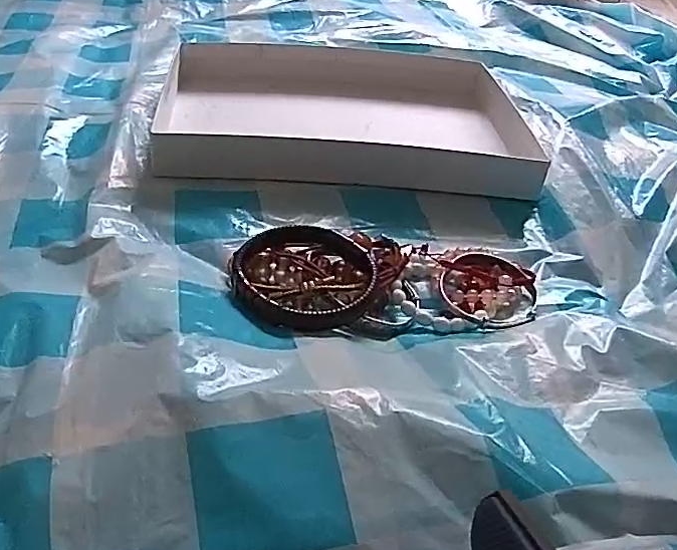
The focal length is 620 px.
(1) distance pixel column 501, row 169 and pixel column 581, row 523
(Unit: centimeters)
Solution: 28.8
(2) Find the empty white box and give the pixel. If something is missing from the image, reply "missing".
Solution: column 348, row 121
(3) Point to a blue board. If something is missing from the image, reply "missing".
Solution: missing
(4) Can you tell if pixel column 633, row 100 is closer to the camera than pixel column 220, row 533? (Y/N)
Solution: N
